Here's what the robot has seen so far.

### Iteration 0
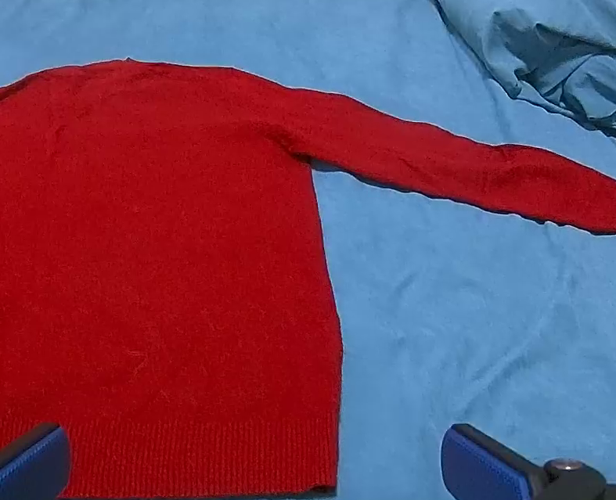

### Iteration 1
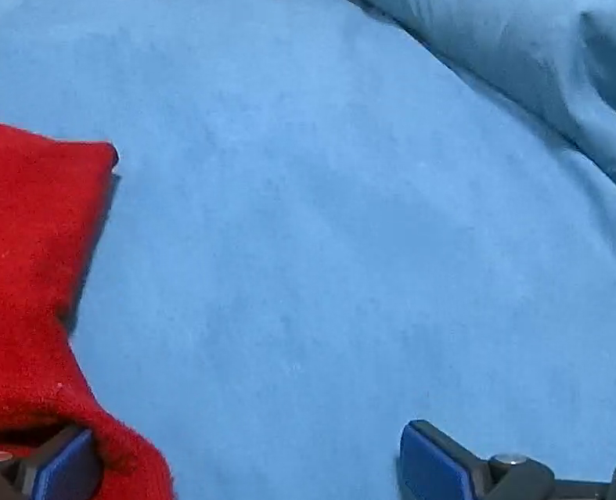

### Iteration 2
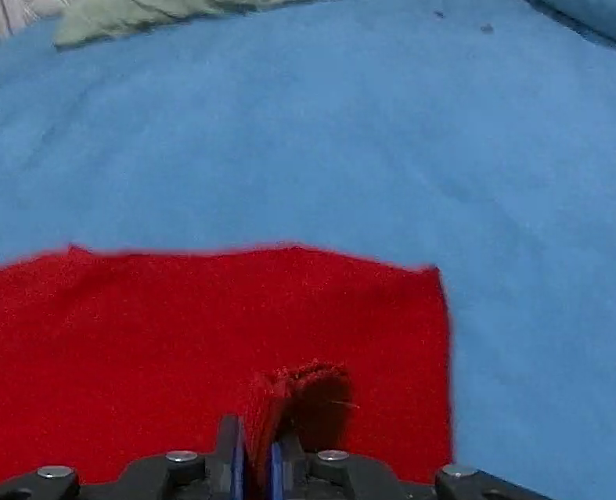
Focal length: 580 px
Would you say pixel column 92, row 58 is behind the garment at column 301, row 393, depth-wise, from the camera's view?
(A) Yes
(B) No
(A)
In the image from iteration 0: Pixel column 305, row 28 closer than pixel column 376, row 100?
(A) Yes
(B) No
(B)
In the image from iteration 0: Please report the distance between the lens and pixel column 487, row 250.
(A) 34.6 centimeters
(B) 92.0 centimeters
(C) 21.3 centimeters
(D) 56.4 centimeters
(D)
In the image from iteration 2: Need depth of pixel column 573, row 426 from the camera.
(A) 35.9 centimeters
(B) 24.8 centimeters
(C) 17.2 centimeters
(C)
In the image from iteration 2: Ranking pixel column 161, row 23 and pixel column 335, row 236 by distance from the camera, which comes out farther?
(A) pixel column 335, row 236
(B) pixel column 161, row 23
(B)
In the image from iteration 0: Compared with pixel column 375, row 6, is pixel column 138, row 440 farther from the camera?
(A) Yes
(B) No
(B)
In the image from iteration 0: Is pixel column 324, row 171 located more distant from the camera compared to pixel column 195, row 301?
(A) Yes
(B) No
(A)
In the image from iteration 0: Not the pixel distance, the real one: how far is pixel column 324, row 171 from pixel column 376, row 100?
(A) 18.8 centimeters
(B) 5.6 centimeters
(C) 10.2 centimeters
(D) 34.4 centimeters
(A)
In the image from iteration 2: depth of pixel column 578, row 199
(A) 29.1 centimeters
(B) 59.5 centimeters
(A)
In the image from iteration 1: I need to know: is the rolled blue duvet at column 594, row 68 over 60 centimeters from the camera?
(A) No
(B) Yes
(A)
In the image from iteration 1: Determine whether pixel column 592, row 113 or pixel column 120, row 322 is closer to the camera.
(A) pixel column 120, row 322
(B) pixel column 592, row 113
(A)
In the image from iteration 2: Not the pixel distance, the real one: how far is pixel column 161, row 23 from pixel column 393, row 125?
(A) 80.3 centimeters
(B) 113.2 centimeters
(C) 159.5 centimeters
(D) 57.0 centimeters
(A)
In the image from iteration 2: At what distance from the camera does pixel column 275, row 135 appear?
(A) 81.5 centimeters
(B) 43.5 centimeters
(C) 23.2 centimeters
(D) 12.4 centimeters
(B)
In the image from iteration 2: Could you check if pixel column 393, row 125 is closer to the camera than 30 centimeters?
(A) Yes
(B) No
(B)
